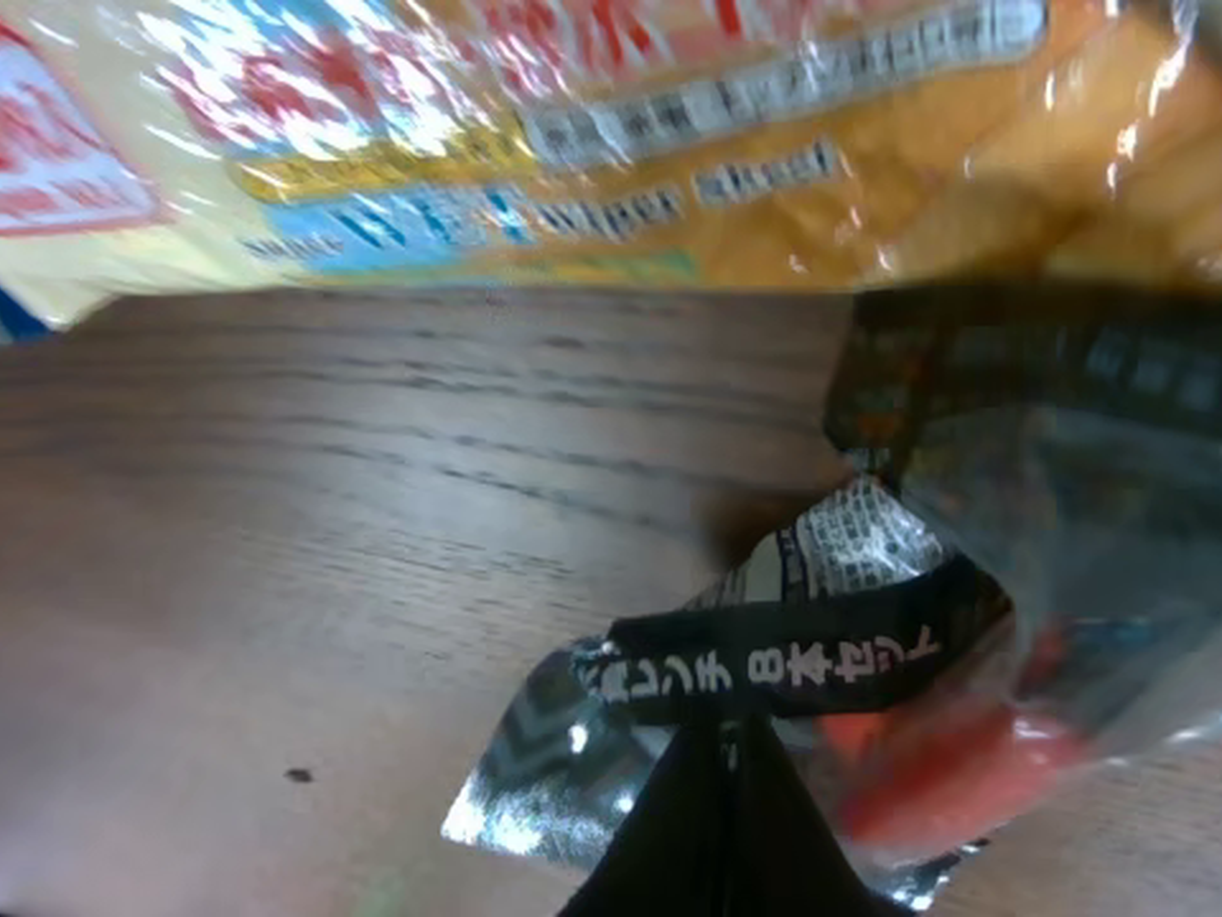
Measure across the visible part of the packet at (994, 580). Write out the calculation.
Real size ~ 5.3 cm
Endpoints: (994, 284), (994, 829)
Size in pixels = 829 - 284 = 545 px
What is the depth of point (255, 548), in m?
0.168
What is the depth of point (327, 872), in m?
0.243
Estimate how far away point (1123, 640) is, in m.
0.068
